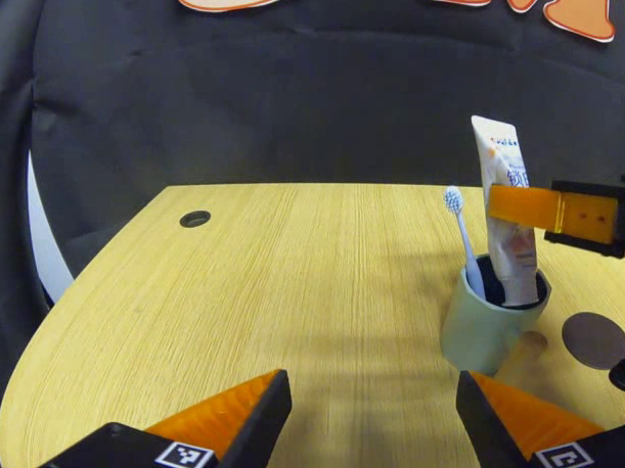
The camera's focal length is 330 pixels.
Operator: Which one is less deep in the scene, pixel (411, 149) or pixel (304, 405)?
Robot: Pixel (304, 405)
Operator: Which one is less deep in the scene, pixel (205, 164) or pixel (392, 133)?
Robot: Pixel (392, 133)
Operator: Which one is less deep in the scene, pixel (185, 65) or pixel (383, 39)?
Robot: Pixel (383, 39)
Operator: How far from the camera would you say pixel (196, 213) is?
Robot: 23.2 inches
